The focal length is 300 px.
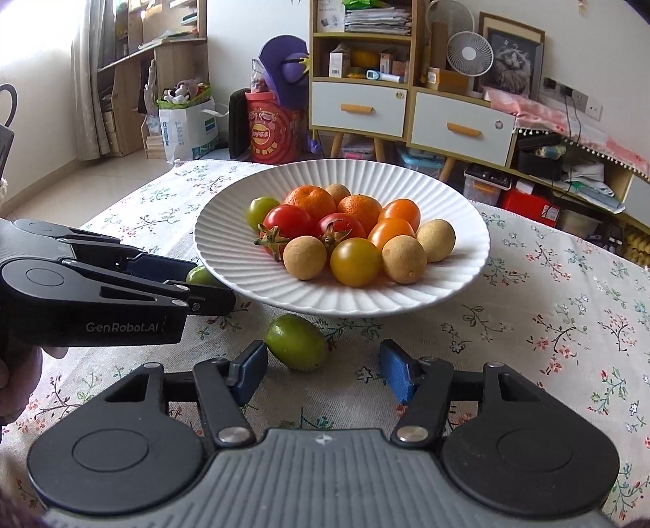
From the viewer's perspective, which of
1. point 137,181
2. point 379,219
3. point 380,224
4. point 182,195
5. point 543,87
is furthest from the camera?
point 137,181

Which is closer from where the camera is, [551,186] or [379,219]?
[379,219]

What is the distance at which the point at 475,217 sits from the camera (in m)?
0.200

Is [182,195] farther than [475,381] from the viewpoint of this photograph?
Yes

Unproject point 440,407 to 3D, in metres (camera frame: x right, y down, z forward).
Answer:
(0.029, 0.032, 0.065)

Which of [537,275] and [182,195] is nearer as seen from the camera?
[537,275]

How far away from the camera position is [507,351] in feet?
0.533

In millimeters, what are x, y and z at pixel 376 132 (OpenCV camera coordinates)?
(199, -526, 1006)

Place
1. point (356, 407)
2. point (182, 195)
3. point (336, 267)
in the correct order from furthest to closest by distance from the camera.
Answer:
1. point (182, 195)
2. point (336, 267)
3. point (356, 407)

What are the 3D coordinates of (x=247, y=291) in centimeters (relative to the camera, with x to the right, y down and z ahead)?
(-3.5, 0.7, 14.0)

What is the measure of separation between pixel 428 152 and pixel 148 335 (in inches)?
46.74

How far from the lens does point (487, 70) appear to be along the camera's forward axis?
773mm

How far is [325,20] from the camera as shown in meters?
0.813

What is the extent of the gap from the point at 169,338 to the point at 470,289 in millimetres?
200

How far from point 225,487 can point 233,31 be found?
1753 millimetres

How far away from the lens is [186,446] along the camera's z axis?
4.9 cm

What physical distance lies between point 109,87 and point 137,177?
918mm

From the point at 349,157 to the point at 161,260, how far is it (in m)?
1.096

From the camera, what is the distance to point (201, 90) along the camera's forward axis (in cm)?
124.9

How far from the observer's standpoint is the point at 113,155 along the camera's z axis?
164.0 cm

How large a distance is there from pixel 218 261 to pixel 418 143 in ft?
3.320

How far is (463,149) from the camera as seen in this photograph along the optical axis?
0.910 meters

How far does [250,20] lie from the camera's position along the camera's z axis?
1.056 m
